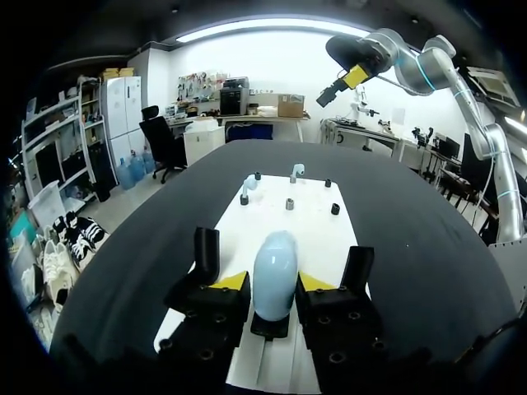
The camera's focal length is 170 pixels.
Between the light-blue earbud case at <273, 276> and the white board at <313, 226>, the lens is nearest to the light-blue earbud case.
